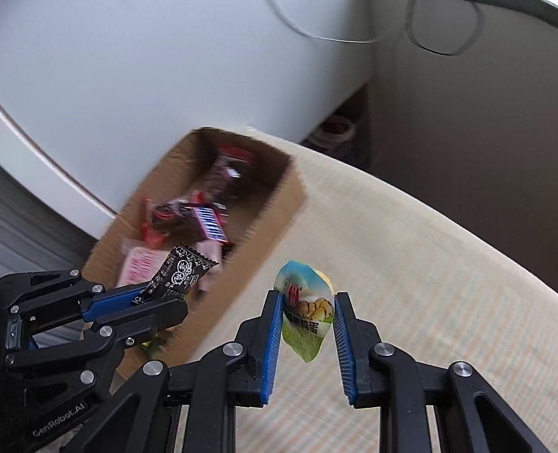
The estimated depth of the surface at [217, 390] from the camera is 0.061 metres.
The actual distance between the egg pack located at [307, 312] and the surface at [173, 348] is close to 0.135 metres.
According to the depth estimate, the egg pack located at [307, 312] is 0.113 metres from the camera.
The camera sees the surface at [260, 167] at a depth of 0.276 metres.
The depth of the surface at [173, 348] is 0.182 metres.
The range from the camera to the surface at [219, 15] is 0.237 metres.
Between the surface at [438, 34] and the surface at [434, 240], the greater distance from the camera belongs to the surface at [438, 34].
